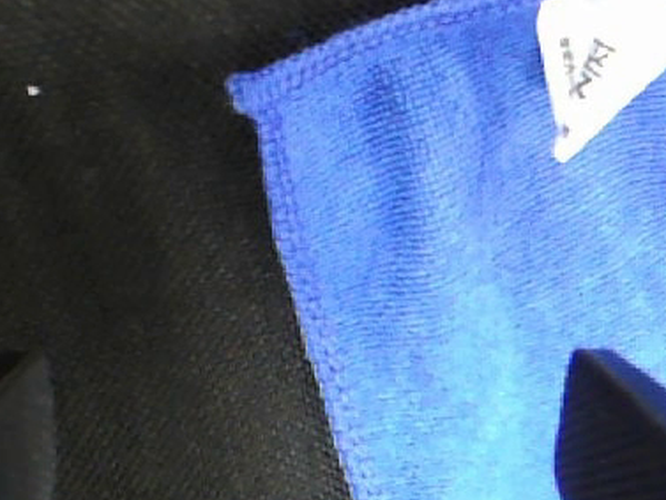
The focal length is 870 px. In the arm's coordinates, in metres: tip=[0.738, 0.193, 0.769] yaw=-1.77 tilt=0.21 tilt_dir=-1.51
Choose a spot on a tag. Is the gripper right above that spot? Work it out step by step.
Tag: at (612, 36)
Spot straight below the gripper: (259, 296)
Error right in the image ~ 0.064 m
Error up in the image ~ 0.046 m
Image right, in the arm's axes = (cos(yaw), sin(yaw)) = (cos(-1.77), sin(-1.77)) = (-0.198, -0.980)
Image up, in the arm's axes = (-sin(yaw), cos(yaw)) = (0.980, -0.198)
Move = error right * image right + error up * image up = 0.064 * (-0.198, -0.980) + 0.046 * (0.980, -0.198) = (0.032, -0.072) m
New position = tip + move = (0.738, 0.193) + (0.032, -0.072) = (0.770, 0.121) m
Length of the move = sqrt(0.032**2 + (-0.072)**2) = 0.079 m
Lined up (within 0.02 m)? 0.079 >= 0.02, so no
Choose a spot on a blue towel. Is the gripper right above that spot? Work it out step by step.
Blue towel: at (454, 258)
Spot straight below the gripper: (259, 296)
Error right in the image ~ 0.038 m
Error up in the image ~ 0.005 m
Image right, in the arm's axes = (cos(yaw), sin(yaw)) = (cos(-1.77), sin(-1.77)) = (-0.198, -0.980)
Image up, in the arm's axes = (-sin(yaw), cos(yaw)) = (0.980, -0.198)
Move = error right * image right + error up * image up = 0.038 * (-0.198, -0.980) + 0.005 * (0.980, -0.198) = (-0.003, -0.038) m
New position = tip + move = (0.738, 0.193) + (-0.003, -0.038) = (0.735, 0.155) m
Length of the move = sqrt((-0.003)**2 + (-0.038)**2) = 0.038 m
Lined up (within 0.02 m)? 0.038 >= 0.02, so no
